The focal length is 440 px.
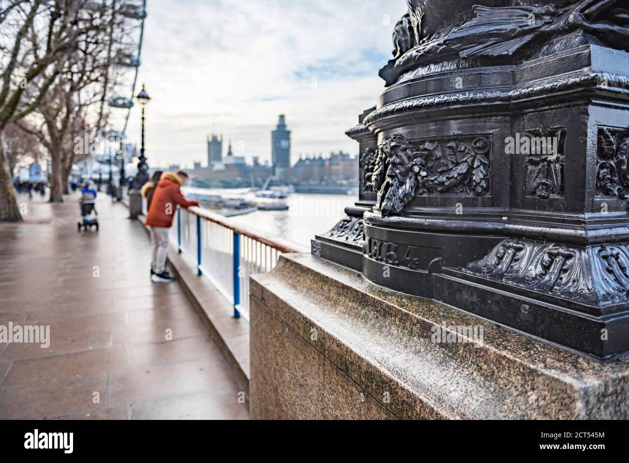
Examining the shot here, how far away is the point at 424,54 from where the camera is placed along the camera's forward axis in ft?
6.67

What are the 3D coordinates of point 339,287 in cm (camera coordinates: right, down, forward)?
(13, 29, 230)

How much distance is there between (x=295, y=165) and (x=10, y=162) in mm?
37208

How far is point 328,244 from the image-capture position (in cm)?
292

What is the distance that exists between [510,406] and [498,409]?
4 centimetres

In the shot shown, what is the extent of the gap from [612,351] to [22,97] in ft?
94.2

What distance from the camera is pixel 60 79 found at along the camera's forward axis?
22938 millimetres

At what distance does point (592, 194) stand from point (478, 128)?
19.6 inches

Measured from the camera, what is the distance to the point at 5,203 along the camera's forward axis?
17250mm

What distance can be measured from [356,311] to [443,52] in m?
1.23

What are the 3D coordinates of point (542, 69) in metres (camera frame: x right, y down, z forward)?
(0.86, -0.61, 1.67)

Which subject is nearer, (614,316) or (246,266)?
(614,316)

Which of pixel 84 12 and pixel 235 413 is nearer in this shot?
pixel 235 413

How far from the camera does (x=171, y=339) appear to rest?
15.5 feet

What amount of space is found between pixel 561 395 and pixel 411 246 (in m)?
0.91

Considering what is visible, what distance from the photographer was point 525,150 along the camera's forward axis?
1.73 metres

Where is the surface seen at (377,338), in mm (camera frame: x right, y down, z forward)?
(262, 448, 1852)

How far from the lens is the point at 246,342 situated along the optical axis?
4.18 meters

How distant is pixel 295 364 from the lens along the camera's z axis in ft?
7.55

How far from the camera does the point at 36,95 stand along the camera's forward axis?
2431 centimetres

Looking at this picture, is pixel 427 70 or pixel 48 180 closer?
pixel 427 70
